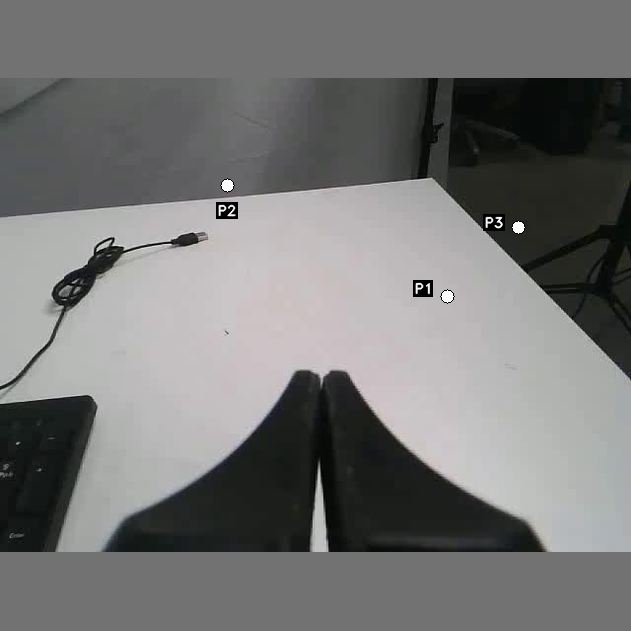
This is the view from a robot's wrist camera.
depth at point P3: 90.0 inches
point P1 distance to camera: 18.1 inches
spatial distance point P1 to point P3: 79.9 inches
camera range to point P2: 42.9 inches
